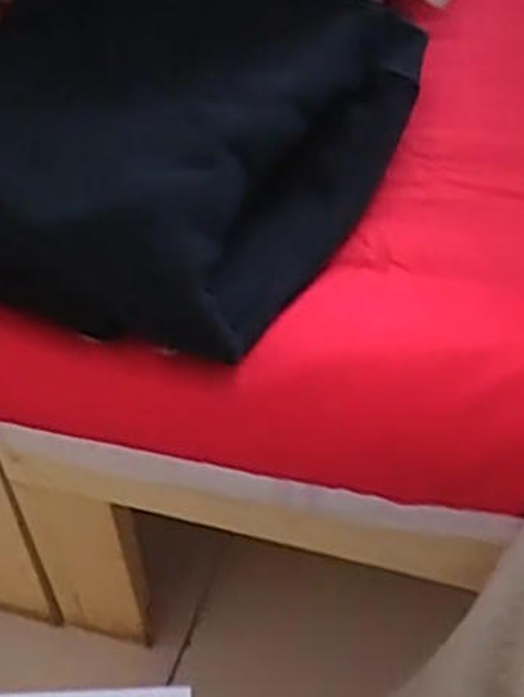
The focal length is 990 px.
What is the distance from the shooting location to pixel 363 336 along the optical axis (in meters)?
0.542

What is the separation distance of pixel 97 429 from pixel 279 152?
208 mm

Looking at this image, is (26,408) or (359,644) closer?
(26,408)

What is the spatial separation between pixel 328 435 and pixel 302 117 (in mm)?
225

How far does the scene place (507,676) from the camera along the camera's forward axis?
1.879 feet

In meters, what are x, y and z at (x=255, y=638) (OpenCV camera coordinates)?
(-0.006, 0.289, 0.963)

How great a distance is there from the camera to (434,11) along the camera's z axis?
81.0 cm

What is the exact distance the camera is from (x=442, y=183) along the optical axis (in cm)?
69.2

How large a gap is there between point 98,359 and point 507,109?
351 millimetres

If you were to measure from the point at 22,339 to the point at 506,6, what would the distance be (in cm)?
48.6

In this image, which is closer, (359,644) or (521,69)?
(521,69)

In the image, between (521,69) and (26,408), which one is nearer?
(26,408)

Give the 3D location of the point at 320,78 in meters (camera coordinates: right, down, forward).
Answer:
(0.038, -0.173, 0.674)

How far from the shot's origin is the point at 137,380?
56.7 centimetres

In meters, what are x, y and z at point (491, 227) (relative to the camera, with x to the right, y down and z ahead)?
(0.147, -0.076, 0.659)

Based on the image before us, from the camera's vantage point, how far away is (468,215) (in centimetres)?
66.9

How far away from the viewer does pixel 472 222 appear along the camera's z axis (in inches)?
26.11

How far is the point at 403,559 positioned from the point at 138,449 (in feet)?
0.737

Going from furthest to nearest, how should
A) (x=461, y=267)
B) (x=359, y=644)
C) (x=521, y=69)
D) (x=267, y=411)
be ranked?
(x=359, y=644), (x=521, y=69), (x=461, y=267), (x=267, y=411)

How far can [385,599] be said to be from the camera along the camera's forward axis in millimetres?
929

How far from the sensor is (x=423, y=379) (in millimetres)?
521

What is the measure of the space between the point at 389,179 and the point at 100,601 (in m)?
0.474

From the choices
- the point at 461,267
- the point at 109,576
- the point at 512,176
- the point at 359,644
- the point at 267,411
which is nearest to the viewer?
the point at 267,411
